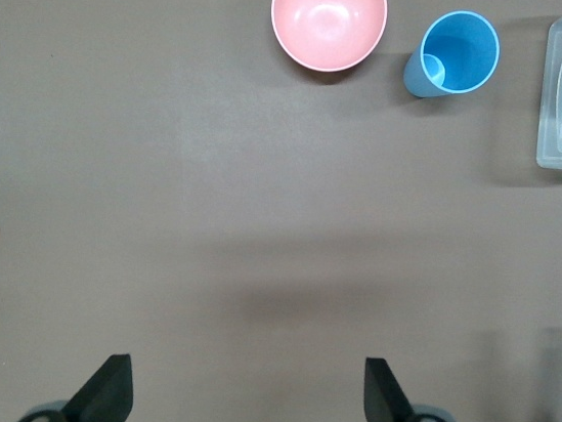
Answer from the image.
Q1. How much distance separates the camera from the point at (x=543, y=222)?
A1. About 54.4 cm

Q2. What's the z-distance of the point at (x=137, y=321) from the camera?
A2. About 56.1 cm

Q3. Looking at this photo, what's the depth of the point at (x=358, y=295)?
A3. About 55.5 cm

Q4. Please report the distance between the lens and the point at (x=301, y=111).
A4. About 52.9 cm

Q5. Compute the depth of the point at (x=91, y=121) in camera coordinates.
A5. About 53.2 cm

